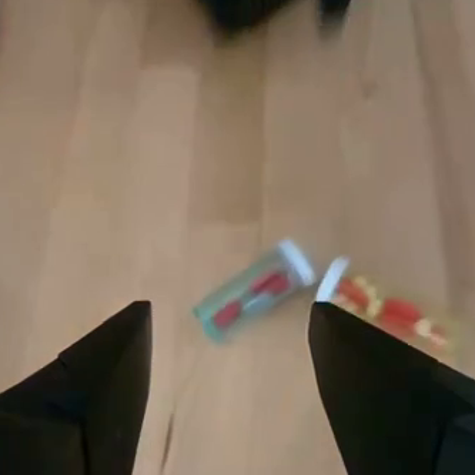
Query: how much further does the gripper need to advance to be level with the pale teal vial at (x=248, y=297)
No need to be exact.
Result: Approx. 5 inches
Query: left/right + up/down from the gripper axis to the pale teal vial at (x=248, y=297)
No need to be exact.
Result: Right: 1 inch; down: 2 inches
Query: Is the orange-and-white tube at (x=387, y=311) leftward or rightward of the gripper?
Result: Right
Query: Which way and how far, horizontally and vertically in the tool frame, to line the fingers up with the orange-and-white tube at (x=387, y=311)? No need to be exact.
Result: Right: 3 inches; down: 2 inches
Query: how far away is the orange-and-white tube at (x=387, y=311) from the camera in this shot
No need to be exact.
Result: Approx. 9 inches
